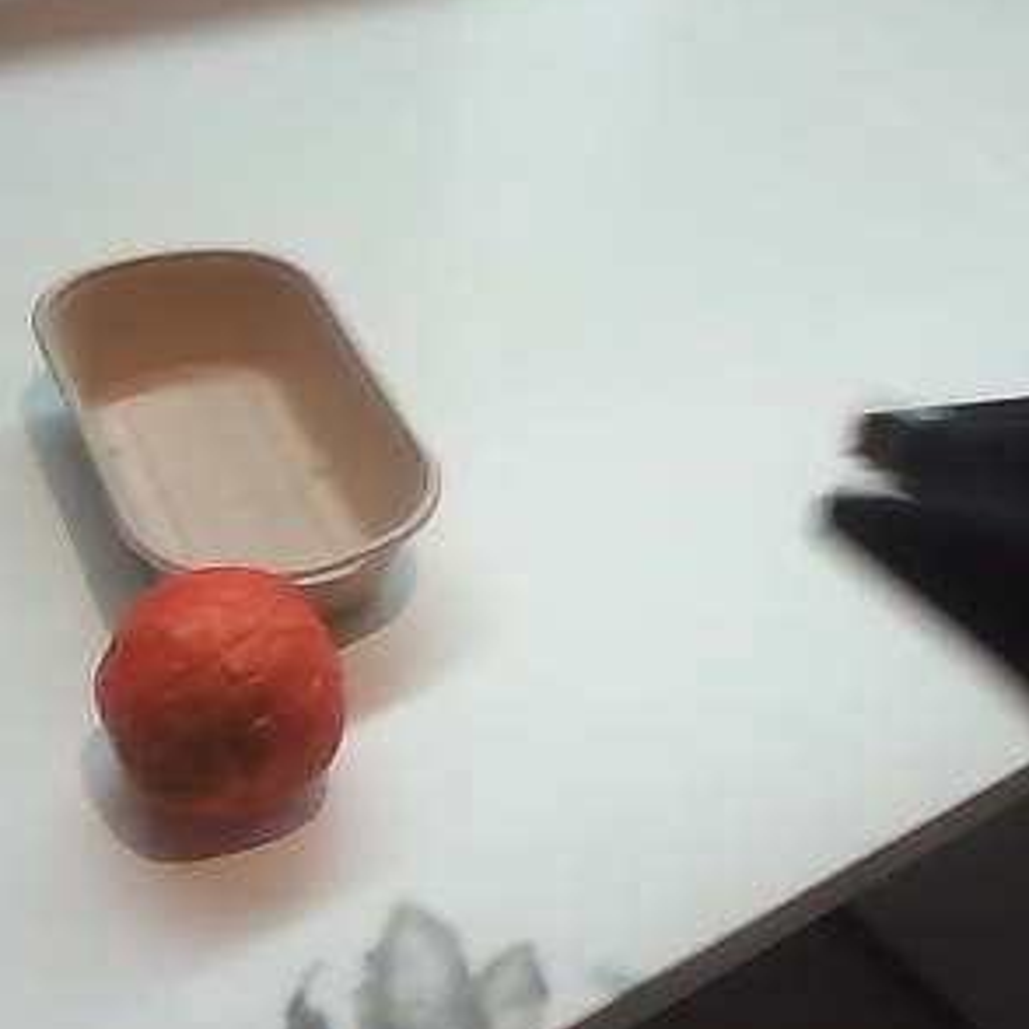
- Can the hand, opened 15 centimetres, get around the orange? (Y/N)
- Y
- What's the camera's distance to the orange? In cm, please.
- about 45.3 centimetres
